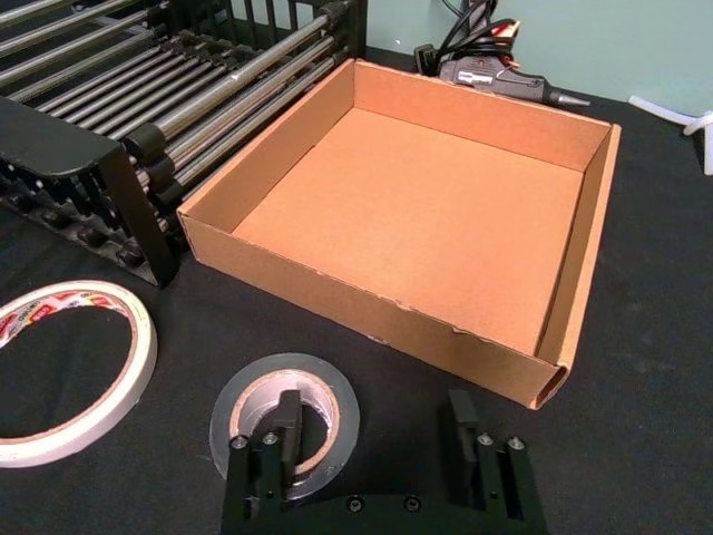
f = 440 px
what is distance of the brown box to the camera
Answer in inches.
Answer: 11.2 inches
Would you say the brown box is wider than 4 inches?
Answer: yes
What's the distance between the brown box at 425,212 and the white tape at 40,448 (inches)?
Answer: 9.1 inches
